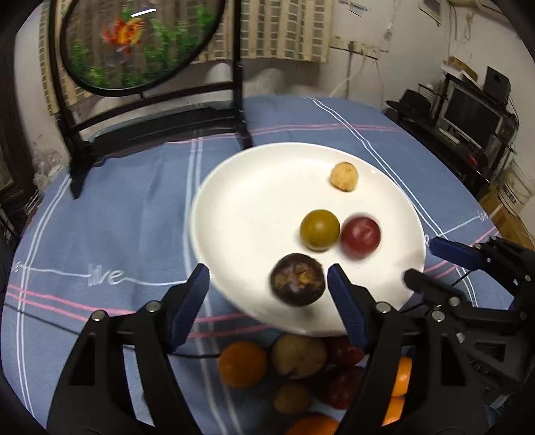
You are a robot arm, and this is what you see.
The white plate at (249, 209) is staying where it is; to get the dark fruit at (296, 280) there, must it go farther from the camera or closer to it?
=> farther
Is the green fruit at (320, 225) too wide for the robot's fingers, which open to 25 mm? Reply YES or NO.
=> YES
To reach the white plate at (249, 209) in this image, which way should the dark fruit at (296, 280) go vertically?
=> up
Could you work out how the white plate at (249, 209) must move to reach the green fruit at (320, 225), in terms of the camera's left/right, up/down and forward/back? Answer in millimetres.
=> 67 mm to the right / 15 mm down / 55 mm back
